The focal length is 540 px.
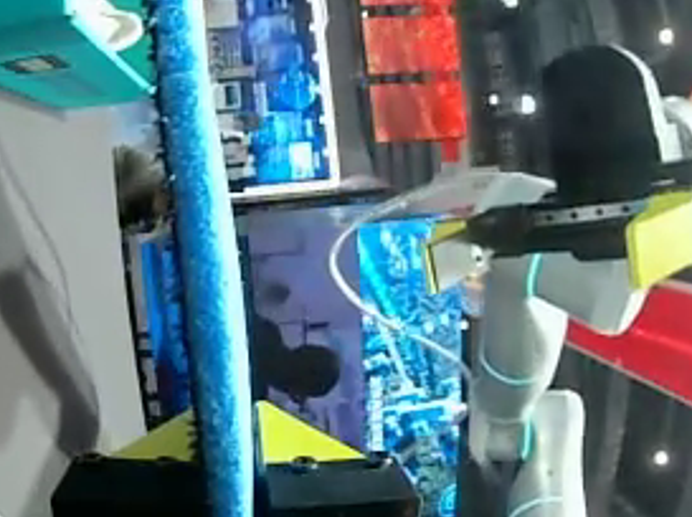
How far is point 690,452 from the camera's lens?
4066 mm

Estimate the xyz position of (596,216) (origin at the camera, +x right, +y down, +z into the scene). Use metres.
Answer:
(0.127, -0.018, 0.248)

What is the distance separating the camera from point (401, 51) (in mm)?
6407

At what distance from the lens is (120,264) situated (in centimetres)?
91.1

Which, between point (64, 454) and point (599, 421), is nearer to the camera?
point (64, 454)

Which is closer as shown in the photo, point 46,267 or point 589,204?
point 589,204

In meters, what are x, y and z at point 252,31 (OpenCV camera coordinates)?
(-1.126, -2.844, 6.242)

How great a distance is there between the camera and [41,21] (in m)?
0.304

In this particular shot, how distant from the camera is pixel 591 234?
254 mm

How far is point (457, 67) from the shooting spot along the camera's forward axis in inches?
255.49

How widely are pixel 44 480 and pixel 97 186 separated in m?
0.490

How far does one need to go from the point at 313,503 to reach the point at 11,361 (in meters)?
0.508

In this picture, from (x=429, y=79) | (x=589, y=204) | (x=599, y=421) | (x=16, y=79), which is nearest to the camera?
(x=589, y=204)

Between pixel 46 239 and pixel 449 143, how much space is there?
652.3 cm

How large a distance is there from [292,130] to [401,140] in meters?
1.376

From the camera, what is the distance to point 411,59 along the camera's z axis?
6.435 metres

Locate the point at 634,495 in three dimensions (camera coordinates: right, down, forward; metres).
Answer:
(3.148, 2.535, 4.719)

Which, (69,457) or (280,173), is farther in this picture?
(280,173)

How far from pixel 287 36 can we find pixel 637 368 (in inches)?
214.44

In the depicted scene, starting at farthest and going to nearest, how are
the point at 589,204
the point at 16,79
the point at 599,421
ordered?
the point at 599,421 → the point at 16,79 → the point at 589,204

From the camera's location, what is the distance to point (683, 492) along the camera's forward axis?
4.093m

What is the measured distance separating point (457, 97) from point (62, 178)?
6511 millimetres

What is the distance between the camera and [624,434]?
4942 millimetres
